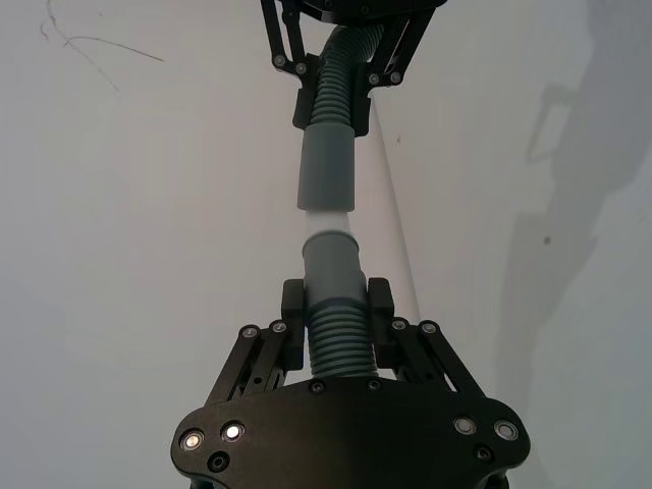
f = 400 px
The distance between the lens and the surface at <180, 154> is 39.5 centimeters.
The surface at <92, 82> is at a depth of 39.1 centimeters.
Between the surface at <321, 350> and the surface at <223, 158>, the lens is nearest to the surface at <321, 350>.
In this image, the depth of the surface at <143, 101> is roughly 40.1 centimeters.
